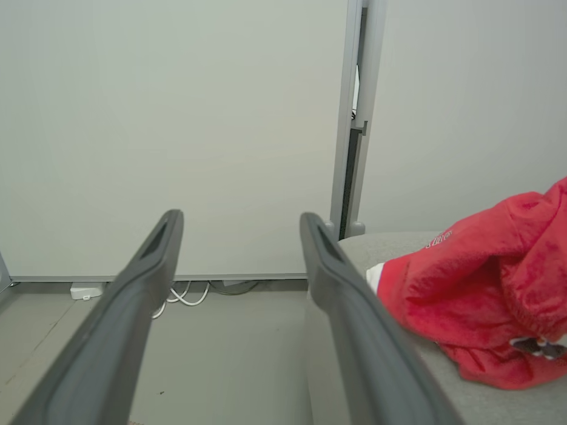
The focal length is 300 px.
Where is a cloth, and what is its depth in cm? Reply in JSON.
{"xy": [514, 289], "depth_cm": 21.6}
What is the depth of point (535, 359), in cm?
23.1
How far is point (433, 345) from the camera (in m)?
0.28
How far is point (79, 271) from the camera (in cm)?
87.0
